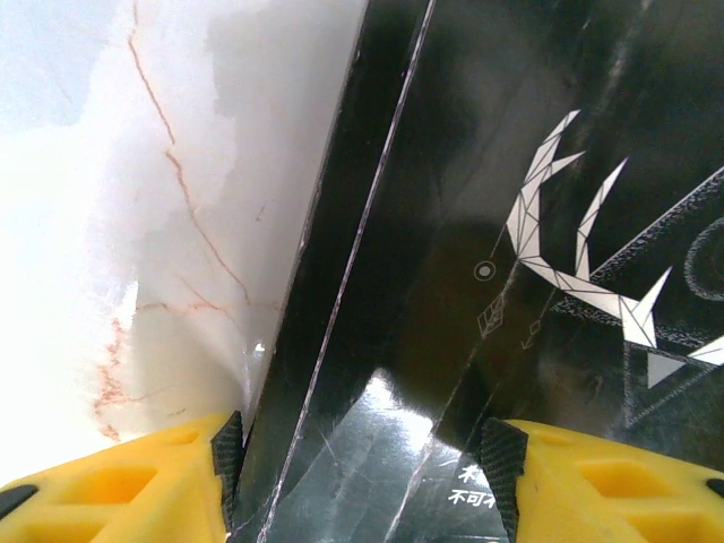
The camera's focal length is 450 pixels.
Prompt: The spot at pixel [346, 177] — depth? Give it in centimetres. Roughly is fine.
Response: 8 centimeters

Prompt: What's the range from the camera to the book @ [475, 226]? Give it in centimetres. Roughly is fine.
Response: 8 centimeters

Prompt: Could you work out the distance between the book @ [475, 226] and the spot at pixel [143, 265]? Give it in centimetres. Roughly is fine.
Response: 6 centimeters

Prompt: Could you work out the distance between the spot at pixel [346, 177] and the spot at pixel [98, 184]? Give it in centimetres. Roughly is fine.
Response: 4 centimeters

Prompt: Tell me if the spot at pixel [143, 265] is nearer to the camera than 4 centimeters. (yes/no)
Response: no

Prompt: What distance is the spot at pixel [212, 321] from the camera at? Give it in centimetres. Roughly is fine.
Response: 9 centimeters

